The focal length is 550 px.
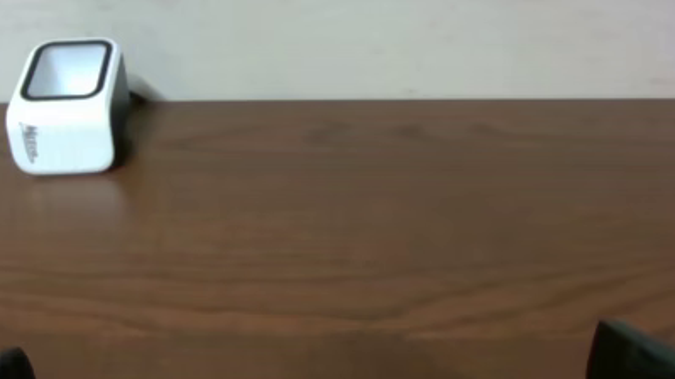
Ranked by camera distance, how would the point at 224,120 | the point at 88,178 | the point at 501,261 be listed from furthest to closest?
1. the point at 224,120
2. the point at 88,178
3. the point at 501,261

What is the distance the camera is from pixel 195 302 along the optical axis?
0.337 meters

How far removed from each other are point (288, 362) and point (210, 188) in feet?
0.636

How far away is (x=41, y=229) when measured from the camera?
0.396 metres

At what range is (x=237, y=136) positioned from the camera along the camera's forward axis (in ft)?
1.744

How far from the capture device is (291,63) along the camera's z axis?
584 mm

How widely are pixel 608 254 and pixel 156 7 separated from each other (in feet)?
1.522

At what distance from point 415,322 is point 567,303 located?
96mm

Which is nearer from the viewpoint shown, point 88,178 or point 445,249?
point 445,249

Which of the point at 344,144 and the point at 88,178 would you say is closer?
the point at 88,178

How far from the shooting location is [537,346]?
1.038ft

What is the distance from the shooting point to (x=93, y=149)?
0.449m

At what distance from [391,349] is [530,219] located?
0.172m

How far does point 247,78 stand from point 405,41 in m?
0.172

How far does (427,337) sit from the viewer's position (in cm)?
31.8

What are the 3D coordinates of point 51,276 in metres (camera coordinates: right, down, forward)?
(-0.191, 0.058, 0.353)

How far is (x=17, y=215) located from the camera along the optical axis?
1.345 feet

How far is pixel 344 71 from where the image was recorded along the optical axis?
0.592 m

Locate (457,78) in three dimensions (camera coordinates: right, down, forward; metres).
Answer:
(0.128, -0.119, 0.601)

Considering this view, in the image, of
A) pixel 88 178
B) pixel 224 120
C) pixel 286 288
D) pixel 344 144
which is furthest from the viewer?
pixel 224 120

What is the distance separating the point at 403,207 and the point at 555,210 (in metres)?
0.116

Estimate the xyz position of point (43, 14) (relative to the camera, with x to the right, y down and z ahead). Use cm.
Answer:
(-30.6, -18.2, 54.5)

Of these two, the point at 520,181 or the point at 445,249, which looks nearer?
the point at 445,249
